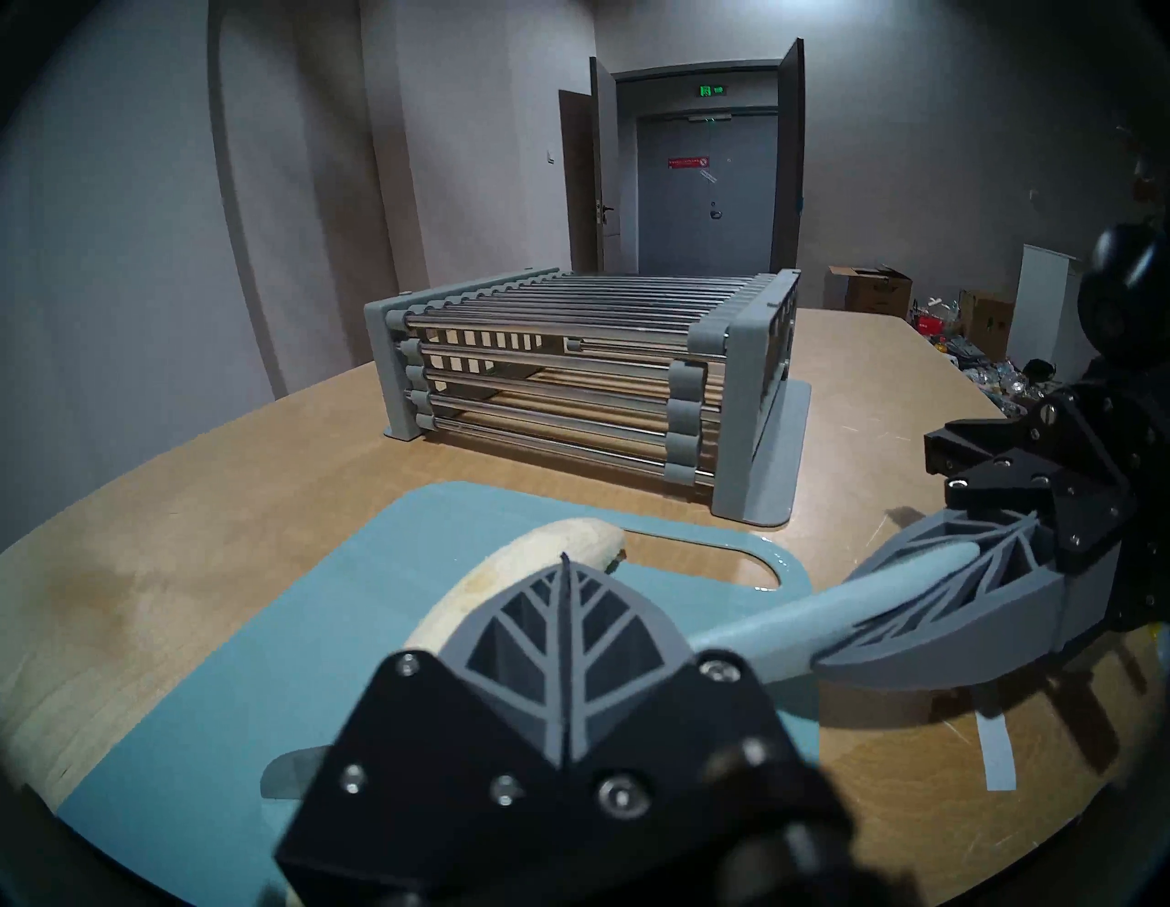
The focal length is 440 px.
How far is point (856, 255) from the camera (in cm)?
324.7
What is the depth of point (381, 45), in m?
1.427
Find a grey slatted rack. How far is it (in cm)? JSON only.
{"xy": [635, 404], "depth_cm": 20.2}
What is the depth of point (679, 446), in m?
0.198
